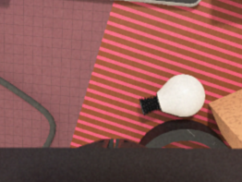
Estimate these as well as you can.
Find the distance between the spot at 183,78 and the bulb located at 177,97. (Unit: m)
Just about 0.018 metres.
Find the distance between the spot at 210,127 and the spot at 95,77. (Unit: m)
Just about 0.123 metres.
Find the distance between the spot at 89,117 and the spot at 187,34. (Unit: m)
Just about 0.124 metres.
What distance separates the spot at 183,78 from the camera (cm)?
Somewhere near 20.7 centimetres.
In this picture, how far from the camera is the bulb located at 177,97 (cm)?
About 20.2 centimetres from the camera.
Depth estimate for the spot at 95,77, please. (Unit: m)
0.239 metres.
